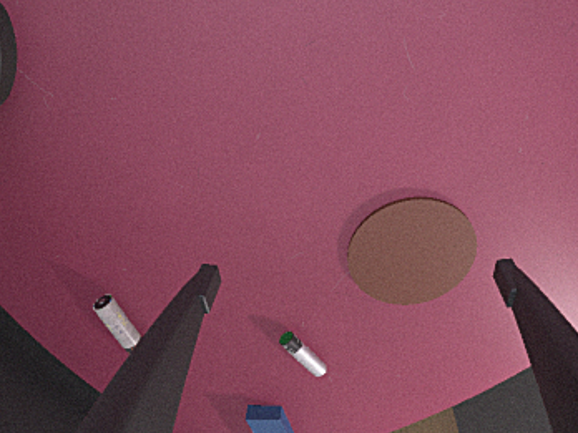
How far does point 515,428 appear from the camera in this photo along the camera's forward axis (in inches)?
67.68

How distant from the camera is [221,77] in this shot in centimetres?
21.5

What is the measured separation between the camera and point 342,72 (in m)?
0.20

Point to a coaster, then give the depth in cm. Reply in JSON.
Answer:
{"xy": [412, 251], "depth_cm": 25.7}

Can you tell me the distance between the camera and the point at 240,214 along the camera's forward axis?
10.28 inches

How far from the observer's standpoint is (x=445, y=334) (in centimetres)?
30.3

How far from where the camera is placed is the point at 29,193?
0.920 feet

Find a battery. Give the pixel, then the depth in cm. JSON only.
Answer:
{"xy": [303, 354], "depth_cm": 30.9}

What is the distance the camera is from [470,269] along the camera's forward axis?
0.871 feet

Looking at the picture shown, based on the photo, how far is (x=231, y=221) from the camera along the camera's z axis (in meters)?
0.27
